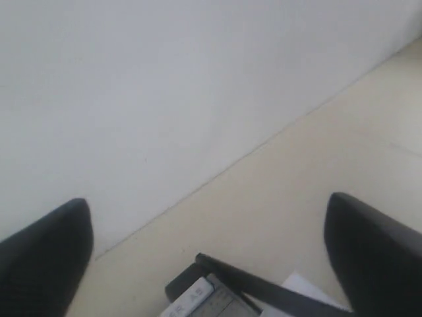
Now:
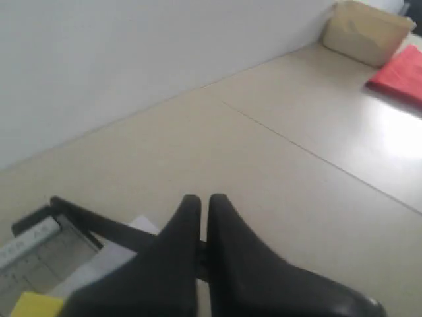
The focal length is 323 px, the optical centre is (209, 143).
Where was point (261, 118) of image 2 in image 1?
[386, 136]
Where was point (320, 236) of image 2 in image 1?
out of view
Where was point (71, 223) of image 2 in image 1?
[222, 283]
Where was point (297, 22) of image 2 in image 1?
[397, 22]
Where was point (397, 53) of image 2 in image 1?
out of view
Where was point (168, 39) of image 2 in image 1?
[274, 72]
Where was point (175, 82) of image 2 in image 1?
[282, 113]
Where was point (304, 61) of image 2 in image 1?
[415, 62]
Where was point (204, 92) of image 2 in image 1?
[310, 118]
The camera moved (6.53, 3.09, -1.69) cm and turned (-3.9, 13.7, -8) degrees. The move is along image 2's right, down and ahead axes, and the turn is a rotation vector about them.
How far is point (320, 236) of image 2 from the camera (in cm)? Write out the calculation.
Same point in image 1: out of view, so can't triangulate
Depth ≈ 43.4 cm
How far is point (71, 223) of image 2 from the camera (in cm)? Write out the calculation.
Same point in image 1: (222, 283)
Lens distortion: small
Corrected for the turn = (222, 283) rotated by (3.9, -13.7, 8) degrees = (126, 256)
Shift in x = 126 − 71 = 55 px
Pixels from centre = 126 − 209 = -83 px
Depth = (focal length × move right − pixels from centre × move ahead) / shift = (323 × 6.53 − (-83) × (-1.69)) / 55 = (2109.19 − 140.27) / 55 = 1968.92 / 55 = 35.8 cm
